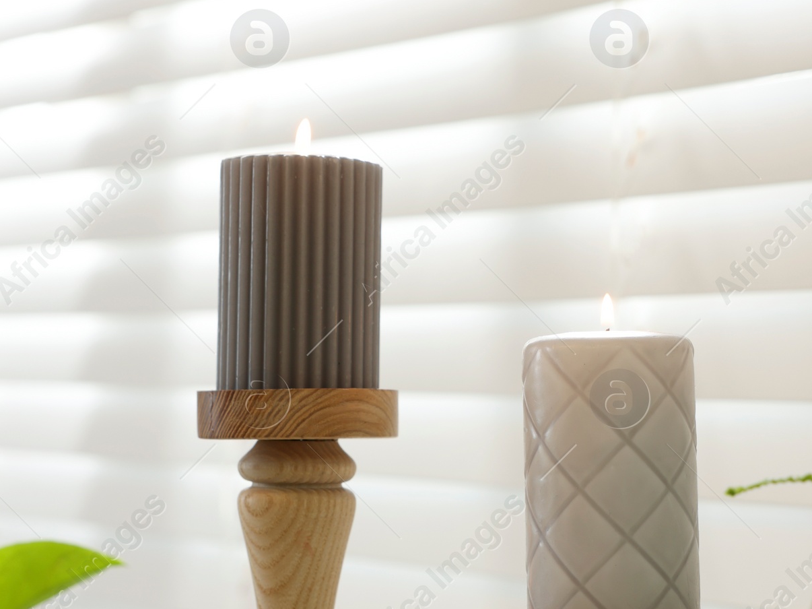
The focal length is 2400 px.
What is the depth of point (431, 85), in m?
1.22
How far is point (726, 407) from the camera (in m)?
1.06
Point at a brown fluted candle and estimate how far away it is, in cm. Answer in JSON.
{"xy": [299, 272], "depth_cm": 84.4}
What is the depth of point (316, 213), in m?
0.85
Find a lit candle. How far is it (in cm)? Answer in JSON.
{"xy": [611, 479], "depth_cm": 77.8}
